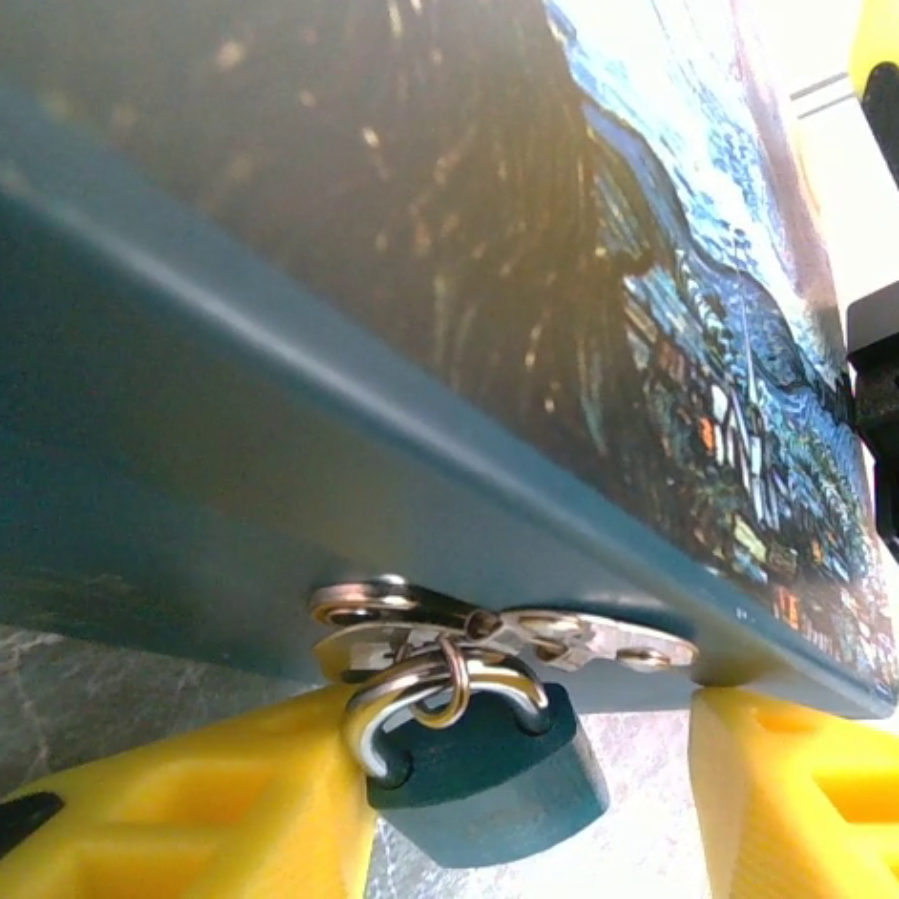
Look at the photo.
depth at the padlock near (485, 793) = 8.1 centimetres
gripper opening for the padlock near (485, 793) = 2.5 centimetres
